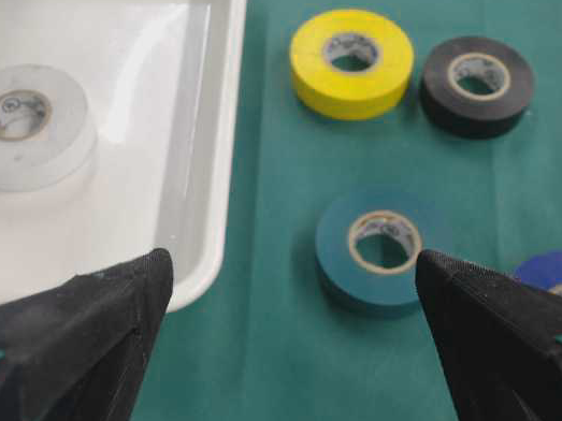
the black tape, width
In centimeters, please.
It's about 6.3 cm across.

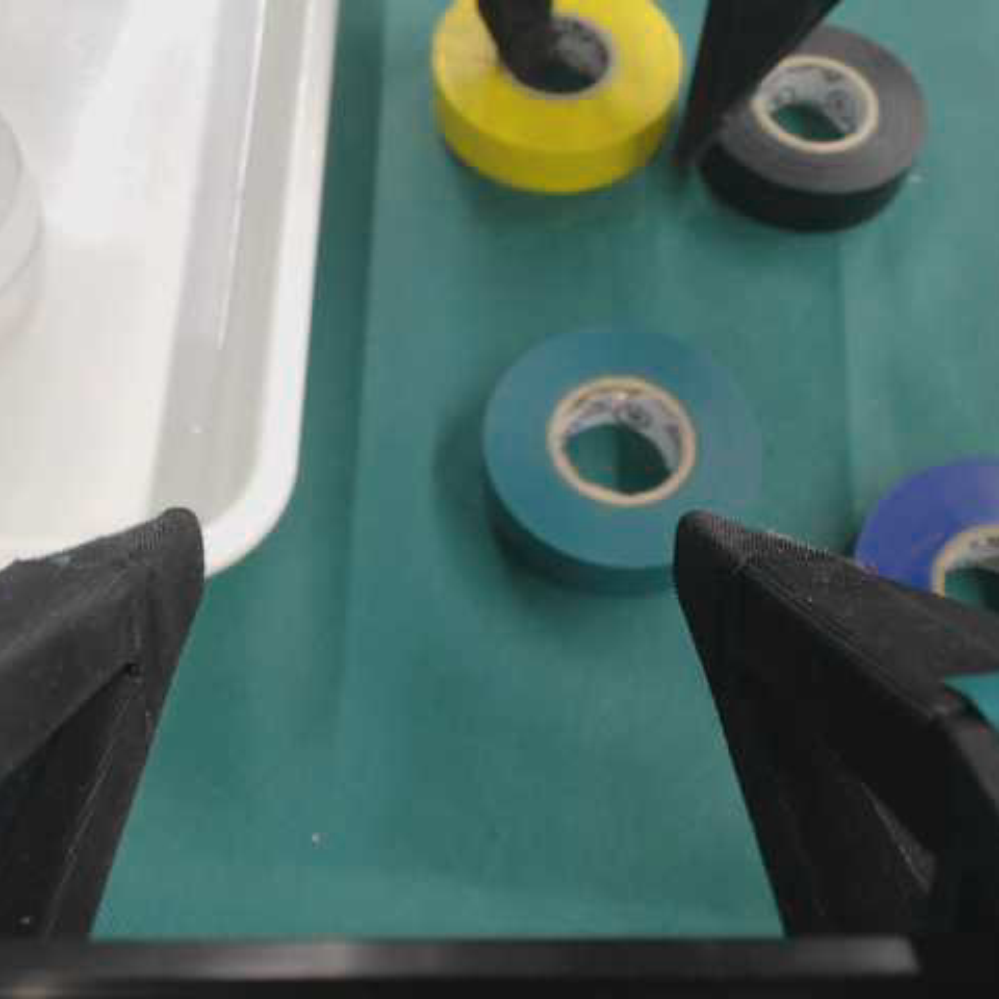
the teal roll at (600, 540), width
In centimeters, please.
It's about 6.9 cm across.

